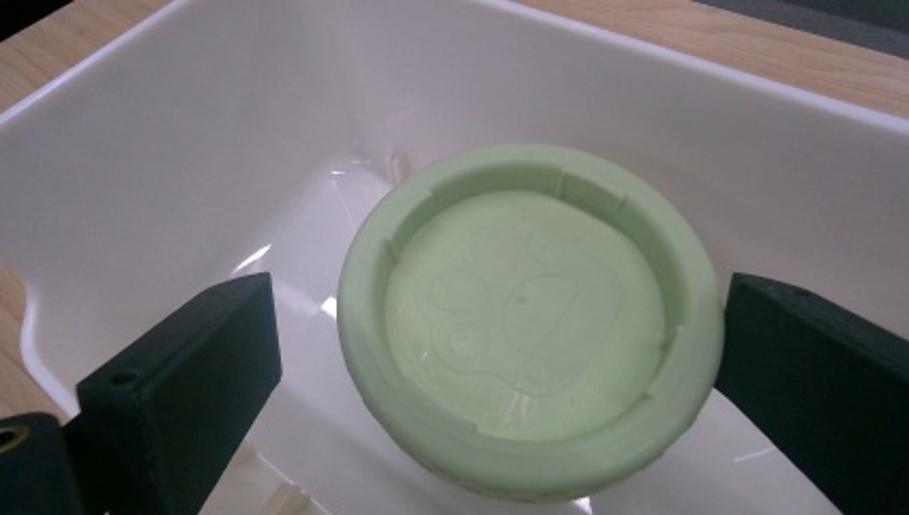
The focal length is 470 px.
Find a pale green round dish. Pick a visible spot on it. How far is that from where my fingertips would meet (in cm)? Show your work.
Where the fingertips would meet: pixel (490, 284), depth: about 11.2 cm
Pale green round dish: pixel (532, 307), depth: about 10.4 cm
Ahead = object depth - fingertip depth = 10.4 - 11.2 = -0.8 cm
Right of the fingertips: about 0.9 cm
Down from the fingertips: about 0.5 cm
Distance = sqrt(ahead^2 + right^2 + down^2) = sqrt((-0.8)^2 + 0.9^2 + 0.5^2) = 1.3 cm
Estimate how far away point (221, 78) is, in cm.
15.3
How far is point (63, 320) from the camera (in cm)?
13.8
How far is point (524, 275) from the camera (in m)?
0.108
